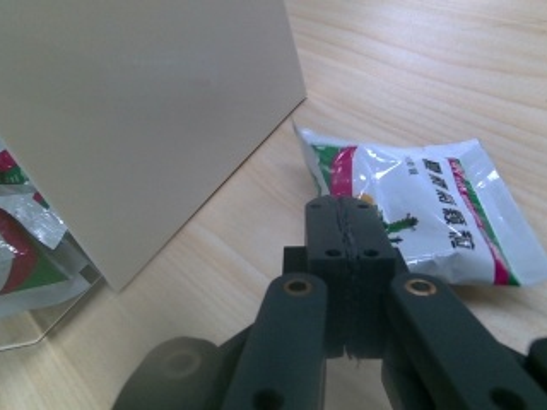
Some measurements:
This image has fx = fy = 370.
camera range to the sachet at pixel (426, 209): 10.6 centimetres.
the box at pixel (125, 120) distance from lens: 12.3 centimetres.
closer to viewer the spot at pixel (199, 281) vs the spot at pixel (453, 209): The spot at pixel (453, 209).
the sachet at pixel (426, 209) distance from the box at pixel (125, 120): 9.8 centimetres.
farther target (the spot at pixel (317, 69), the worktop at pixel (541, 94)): The spot at pixel (317, 69).
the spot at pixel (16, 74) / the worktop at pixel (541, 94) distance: 18.8 centimetres.
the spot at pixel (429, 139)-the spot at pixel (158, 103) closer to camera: The spot at pixel (158, 103).
